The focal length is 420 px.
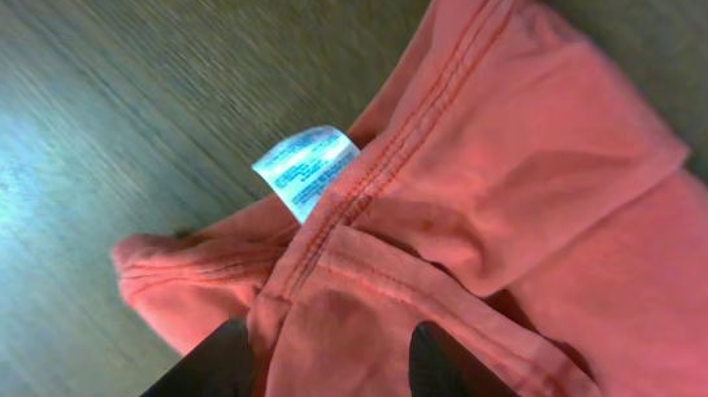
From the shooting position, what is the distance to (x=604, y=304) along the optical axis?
5.13 inches

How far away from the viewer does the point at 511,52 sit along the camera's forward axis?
0.364 feet

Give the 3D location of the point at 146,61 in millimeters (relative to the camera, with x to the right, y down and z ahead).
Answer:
(-80, -53, 156)

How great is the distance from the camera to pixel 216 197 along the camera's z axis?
159 mm

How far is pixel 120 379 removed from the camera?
0.544ft

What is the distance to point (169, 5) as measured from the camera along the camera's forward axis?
0.506 feet

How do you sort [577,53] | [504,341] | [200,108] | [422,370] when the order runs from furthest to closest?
1. [200,108]
2. [504,341]
3. [577,53]
4. [422,370]

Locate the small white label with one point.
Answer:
(304, 168)

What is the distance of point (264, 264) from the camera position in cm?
13.9

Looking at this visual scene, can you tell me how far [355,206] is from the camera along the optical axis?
13.6 cm

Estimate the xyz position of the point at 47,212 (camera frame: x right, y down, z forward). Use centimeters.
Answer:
(-12.4, 0.6, 16.2)

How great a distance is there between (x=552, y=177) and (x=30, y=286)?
19.7 centimetres

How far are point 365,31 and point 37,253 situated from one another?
15.8cm

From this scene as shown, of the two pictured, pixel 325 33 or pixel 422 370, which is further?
pixel 325 33

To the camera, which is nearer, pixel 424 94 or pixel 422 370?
pixel 422 370

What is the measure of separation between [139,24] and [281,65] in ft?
0.192

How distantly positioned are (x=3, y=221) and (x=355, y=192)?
14.7 cm

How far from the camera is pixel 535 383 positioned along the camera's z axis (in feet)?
0.450
